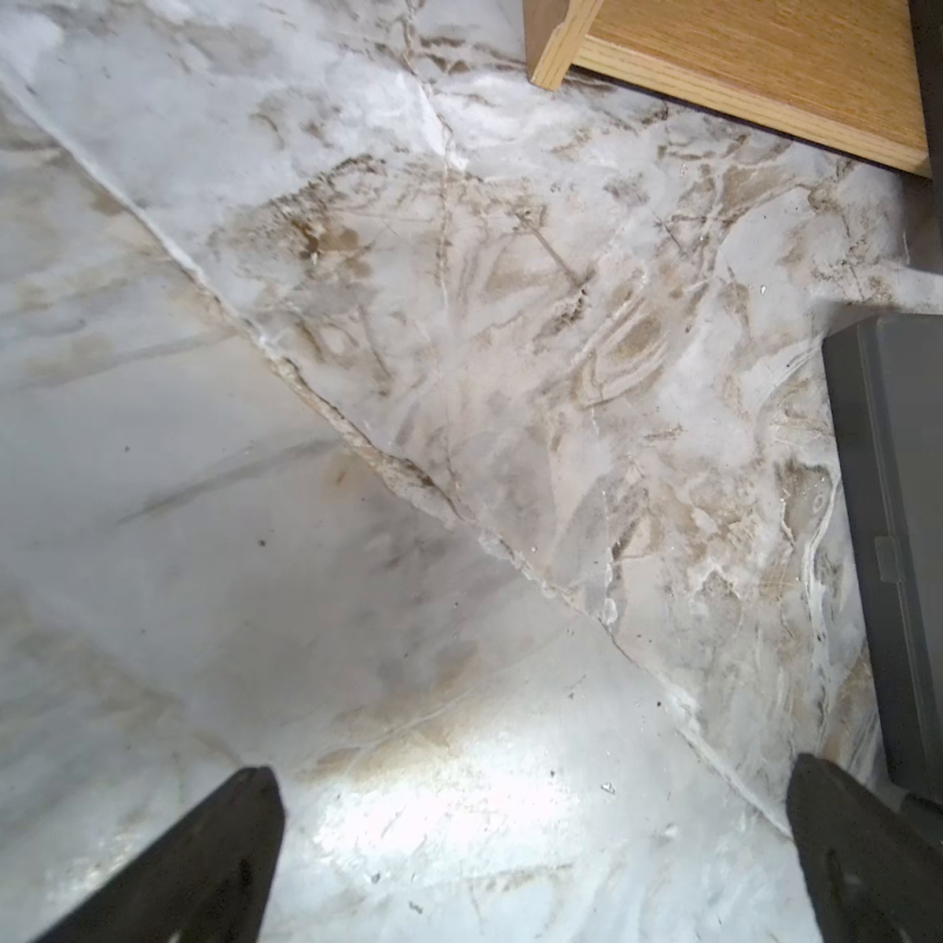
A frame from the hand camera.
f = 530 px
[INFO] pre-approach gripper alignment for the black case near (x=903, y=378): Right by 15.6 cm, up by 2.7 cm.
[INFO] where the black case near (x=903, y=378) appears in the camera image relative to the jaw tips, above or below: Above.
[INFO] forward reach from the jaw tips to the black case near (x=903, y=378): 15.8 cm.
